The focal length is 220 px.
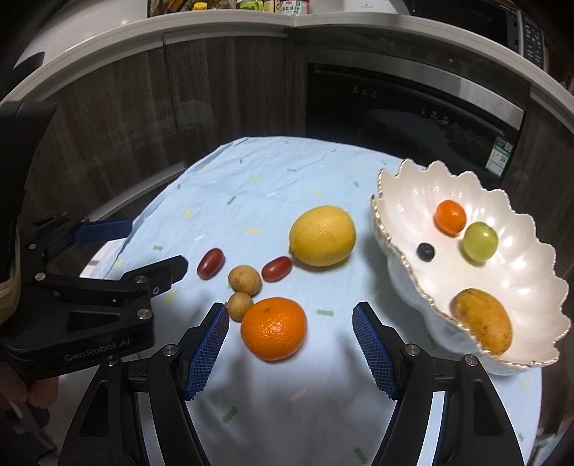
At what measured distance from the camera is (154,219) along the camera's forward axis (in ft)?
0.816

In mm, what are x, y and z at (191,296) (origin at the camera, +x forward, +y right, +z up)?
(183, -90, -45)

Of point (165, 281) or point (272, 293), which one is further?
point (272, 293)

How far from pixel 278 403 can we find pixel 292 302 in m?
0.075

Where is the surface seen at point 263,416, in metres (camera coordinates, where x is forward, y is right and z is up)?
(0.118, -0.018, -0.116)

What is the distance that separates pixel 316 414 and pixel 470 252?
22.9 centimetres

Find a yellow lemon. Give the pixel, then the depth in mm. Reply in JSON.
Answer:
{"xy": [321, 236], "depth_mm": 180}

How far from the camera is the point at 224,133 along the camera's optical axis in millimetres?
520

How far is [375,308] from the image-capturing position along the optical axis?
0.179m

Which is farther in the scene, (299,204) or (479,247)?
(299,204)

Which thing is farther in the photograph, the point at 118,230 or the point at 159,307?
the point at 159,307

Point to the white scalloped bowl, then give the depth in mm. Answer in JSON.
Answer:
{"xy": [401, 272], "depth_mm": 131}

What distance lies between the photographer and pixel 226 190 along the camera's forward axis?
0.290m

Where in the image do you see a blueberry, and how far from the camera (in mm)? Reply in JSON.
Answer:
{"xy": [426, 251], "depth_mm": 200}

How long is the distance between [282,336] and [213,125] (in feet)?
1.788

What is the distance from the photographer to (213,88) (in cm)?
41.3

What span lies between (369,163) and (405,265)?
11.38 inches

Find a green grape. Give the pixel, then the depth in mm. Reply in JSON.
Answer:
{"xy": [480, 241], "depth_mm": 177}

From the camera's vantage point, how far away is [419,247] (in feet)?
0.679

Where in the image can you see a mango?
(482,318)

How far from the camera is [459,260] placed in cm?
20.4

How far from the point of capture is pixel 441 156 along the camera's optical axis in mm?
397
